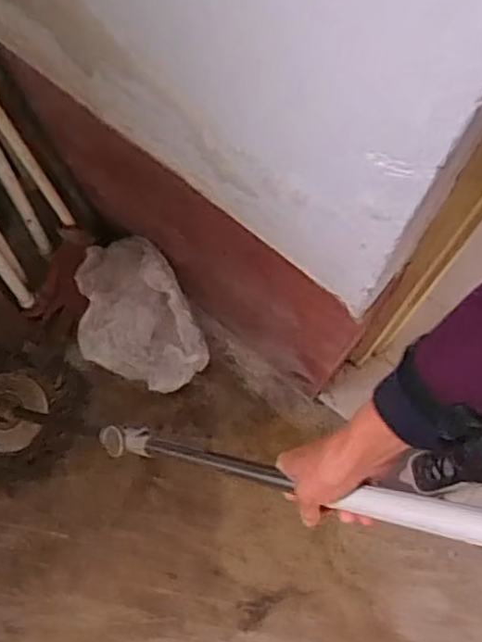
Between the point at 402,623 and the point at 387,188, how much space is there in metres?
0.822

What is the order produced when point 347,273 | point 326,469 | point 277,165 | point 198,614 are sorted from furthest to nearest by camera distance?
1. point 198,614
2. point 347,273
3. point 277,165
4. point 326,469

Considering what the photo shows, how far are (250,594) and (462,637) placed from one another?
0.388m

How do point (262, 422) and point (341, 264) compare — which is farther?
point (262, 422)

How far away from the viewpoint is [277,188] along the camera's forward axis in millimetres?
655

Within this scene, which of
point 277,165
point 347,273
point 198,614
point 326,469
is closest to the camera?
point 326,469

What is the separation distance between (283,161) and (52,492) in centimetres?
78.0

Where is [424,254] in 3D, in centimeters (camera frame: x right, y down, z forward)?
(20.8, -6.7, 73.3)

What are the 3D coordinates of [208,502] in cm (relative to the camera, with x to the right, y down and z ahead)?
(-6.1, 34.5, 107.9)

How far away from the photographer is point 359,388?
1111 mm

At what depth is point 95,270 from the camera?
109.6 cm

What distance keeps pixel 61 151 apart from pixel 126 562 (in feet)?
2.336

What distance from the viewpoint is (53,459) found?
105.7cm

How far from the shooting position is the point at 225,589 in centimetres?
102.7

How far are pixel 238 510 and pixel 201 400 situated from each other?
225 mm

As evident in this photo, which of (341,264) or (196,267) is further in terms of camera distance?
(196,267)

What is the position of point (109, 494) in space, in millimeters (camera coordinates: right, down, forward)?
(-251, 332, 1081)

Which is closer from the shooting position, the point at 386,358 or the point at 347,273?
the point at 347,273

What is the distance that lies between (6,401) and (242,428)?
45.4 centimetres

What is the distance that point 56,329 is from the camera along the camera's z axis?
3.778 feet

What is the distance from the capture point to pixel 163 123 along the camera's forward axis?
27.97 inches

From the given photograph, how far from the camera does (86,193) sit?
1047 millimetres

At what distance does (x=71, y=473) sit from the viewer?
43.31 inches
